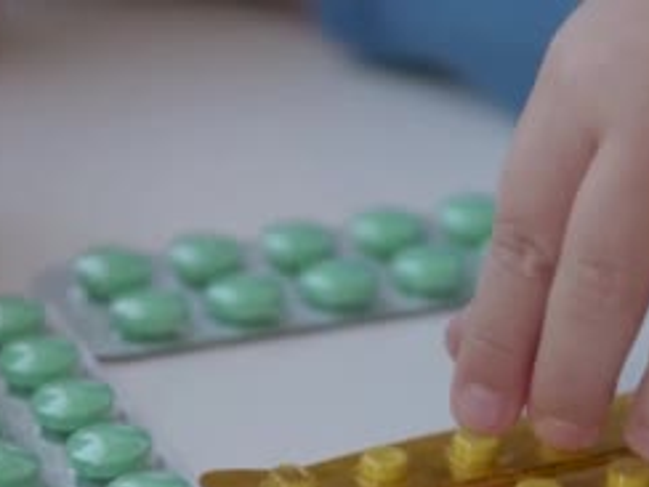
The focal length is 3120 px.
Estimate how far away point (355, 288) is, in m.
0.57
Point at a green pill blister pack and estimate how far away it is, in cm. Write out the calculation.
Position in the image: (269, 280)
Edge pixels: (41, 296), (482, 248)
Size in pixels = √((482 − 41)² + (296 − 248)²) = 444 px
Real size ≈ 8.2 cm
Distance = focal length × real size ÷ size in pixels = 3120 × 8.2 ÷ 444 = 57.6 cm
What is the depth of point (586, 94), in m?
0.49
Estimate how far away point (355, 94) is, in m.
0.69
